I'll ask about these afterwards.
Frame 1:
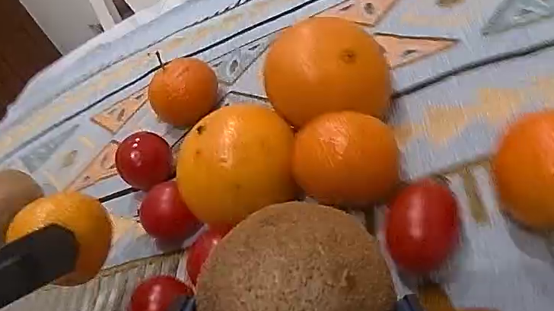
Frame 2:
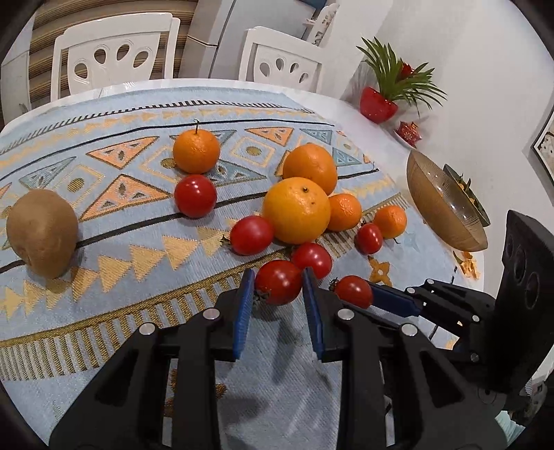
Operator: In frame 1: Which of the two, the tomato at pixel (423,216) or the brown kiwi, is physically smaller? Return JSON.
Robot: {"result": "tomato"}
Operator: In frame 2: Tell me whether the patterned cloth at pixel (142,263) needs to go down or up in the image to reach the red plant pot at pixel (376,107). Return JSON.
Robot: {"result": "up"}
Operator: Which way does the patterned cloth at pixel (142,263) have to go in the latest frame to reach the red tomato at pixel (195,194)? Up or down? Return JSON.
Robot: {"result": "up"}
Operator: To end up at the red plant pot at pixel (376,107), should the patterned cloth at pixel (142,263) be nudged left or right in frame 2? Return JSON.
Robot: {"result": "right"}
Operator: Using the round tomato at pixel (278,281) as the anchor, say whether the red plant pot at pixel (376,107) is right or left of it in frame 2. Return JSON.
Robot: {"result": "right"}
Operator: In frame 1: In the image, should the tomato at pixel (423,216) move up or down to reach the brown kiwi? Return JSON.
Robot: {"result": "down"}
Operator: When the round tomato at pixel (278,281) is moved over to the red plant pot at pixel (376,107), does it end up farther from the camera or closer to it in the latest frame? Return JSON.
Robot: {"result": "farther"}
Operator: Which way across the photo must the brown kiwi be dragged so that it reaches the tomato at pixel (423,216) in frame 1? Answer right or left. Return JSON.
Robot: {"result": "right"}
